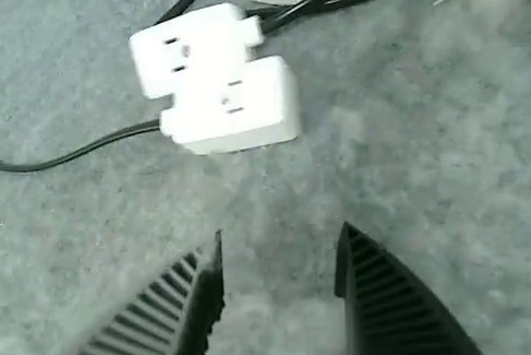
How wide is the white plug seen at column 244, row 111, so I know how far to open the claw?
3cm
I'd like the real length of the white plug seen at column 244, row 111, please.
6cm
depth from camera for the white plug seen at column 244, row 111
19cm
